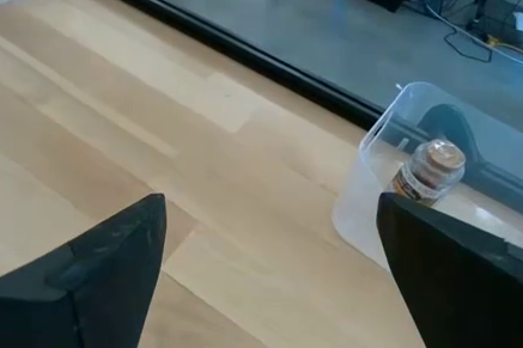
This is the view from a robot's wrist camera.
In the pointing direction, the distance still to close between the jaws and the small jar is 7.1 inches.
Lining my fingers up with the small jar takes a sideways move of 5.4 inches right.
